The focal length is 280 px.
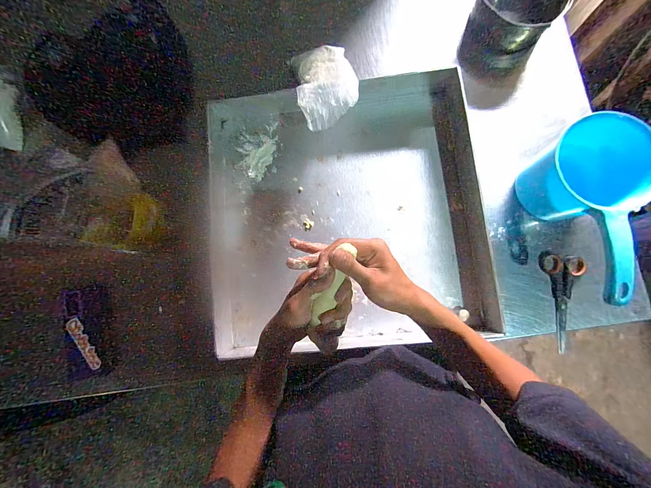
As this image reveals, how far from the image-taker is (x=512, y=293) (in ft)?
1.616

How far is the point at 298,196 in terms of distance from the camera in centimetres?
53.6

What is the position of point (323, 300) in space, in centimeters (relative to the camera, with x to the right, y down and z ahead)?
(-0.3, 6.4, 32.1)

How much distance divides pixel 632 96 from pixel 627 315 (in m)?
1.131

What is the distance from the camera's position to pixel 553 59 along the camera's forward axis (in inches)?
20.39

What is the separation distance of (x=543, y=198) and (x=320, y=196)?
1.230ft

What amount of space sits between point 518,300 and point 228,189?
1.840ft

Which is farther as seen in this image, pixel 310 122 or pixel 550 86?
pixel 550 86

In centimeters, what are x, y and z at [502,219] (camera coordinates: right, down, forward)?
(31.0, -4.2, 49.6)

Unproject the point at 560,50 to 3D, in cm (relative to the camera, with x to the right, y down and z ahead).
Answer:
(43.0, -35.5, 51.8)

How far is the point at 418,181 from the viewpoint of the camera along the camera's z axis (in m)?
0.517

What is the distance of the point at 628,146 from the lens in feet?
1.313

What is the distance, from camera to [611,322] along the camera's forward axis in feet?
1.514

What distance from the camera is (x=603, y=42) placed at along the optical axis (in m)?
1.077

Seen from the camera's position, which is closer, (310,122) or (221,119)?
(310,122)

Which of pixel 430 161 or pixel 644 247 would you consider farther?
pixel 644 247

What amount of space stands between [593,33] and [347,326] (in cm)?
153.4

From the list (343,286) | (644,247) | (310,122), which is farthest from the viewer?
(644,247)

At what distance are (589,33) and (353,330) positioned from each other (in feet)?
5.064

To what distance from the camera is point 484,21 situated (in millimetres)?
535

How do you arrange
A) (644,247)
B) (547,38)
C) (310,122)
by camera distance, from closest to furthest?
(310,122) < (547,38) < (644,247)

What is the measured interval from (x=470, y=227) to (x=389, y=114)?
0.251 m

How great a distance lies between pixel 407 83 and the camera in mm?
501
